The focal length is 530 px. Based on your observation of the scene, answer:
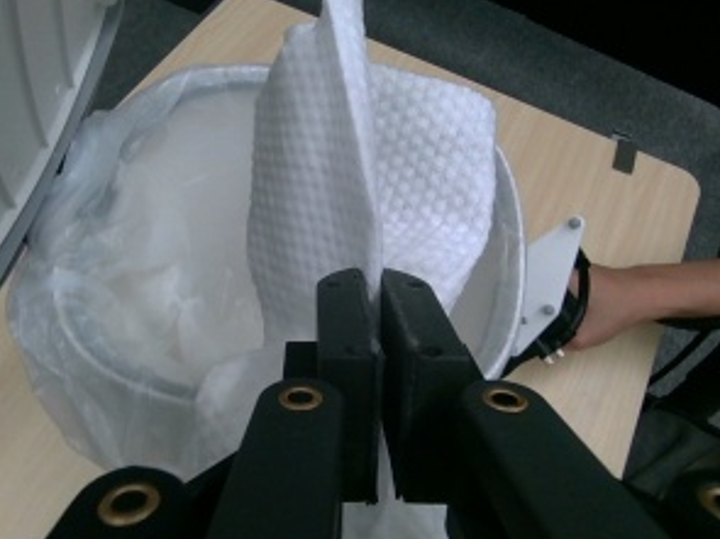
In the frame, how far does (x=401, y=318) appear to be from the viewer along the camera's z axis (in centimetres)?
8.9

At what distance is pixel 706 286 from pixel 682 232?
0.476 feet

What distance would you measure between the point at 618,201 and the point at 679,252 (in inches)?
3.01

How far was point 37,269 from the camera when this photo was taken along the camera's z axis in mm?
213

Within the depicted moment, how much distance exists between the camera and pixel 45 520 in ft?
1.24

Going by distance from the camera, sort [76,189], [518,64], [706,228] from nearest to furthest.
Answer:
[76,189] → [706,228] → [518,64]

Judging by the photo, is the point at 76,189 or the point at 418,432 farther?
the point at 76,189

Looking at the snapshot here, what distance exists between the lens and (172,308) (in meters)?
0.32

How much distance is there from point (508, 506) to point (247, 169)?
0.954ft

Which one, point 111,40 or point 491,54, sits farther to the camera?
point 491,54

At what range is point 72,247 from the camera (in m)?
0.22

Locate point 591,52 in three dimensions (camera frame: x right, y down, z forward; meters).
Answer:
(0.682, -0.642, 1.622)

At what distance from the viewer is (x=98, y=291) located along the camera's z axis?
229 mm

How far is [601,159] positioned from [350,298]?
57.7 centimetres

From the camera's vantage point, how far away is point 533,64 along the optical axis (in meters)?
1.57

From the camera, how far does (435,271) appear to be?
14.4 cm

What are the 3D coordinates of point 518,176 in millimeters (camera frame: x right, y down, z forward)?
(166, -97, 572)
